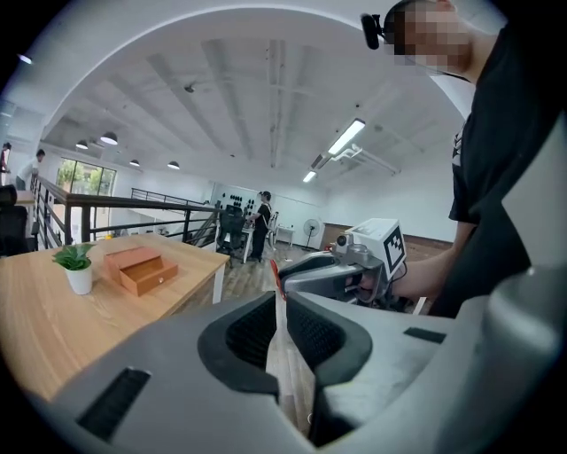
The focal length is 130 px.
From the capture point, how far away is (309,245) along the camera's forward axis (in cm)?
594.7

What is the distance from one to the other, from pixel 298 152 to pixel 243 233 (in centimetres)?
326.8

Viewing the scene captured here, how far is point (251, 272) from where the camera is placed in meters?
2.52

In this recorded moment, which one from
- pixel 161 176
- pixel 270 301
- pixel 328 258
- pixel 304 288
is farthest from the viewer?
pixel 161 176

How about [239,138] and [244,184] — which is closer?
[239,138]

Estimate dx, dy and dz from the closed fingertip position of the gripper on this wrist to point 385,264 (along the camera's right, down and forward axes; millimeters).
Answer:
(129, -5, 39)

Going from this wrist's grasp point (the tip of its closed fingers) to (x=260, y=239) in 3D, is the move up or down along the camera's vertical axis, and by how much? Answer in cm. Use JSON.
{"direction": "down", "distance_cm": 22.2}

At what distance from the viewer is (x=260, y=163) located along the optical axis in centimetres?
559.4

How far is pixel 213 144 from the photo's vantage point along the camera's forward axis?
4283 mm

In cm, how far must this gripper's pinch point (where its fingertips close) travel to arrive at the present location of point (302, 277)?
4.8

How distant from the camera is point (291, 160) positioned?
472.2 centimetres

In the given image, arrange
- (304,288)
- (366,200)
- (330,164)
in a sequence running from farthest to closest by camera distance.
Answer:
(330,164), (366,200), (304,288)

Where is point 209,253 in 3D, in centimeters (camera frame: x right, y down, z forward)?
(-57.2, 19.7, 96.5)

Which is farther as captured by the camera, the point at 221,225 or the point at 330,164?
the point at 330,164

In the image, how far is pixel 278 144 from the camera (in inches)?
148.92

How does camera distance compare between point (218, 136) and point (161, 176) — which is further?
point (161, 176)

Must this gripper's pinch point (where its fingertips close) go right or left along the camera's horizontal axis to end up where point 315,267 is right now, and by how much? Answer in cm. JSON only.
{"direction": "right", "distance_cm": 4.6}

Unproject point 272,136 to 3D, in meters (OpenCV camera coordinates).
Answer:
(-0.290, -2.618, 3.369)

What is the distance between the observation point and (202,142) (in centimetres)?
423.5

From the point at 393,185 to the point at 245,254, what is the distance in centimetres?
377.1

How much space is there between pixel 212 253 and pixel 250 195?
5.25m

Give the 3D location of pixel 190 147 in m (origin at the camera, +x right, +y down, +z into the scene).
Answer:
(-3.954, -3.476, 4.607)

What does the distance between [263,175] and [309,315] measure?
617.5 cm

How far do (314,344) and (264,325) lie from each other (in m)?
0.04

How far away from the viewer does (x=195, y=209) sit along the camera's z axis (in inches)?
72.28

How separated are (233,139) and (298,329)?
210.12 inches

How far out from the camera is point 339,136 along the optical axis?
212.0 centimetres
